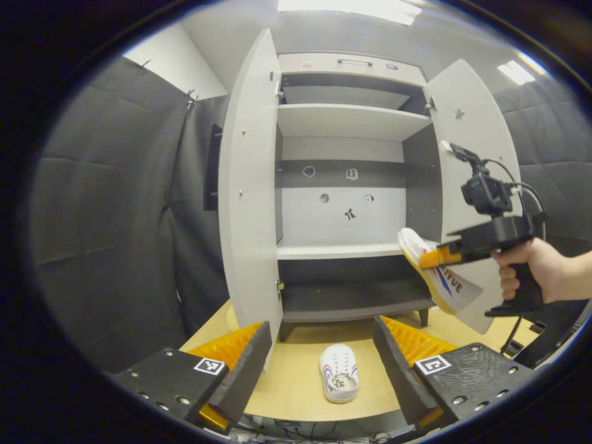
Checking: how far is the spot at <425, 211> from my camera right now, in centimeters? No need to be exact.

57 centimeters.

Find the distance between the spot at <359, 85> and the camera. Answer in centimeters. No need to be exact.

51 centimeters.

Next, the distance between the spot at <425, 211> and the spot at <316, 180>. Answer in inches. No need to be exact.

17 inches.

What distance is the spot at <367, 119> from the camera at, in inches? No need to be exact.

21 inches.

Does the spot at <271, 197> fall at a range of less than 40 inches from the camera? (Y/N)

Y.

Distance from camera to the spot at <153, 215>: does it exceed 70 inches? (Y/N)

N.

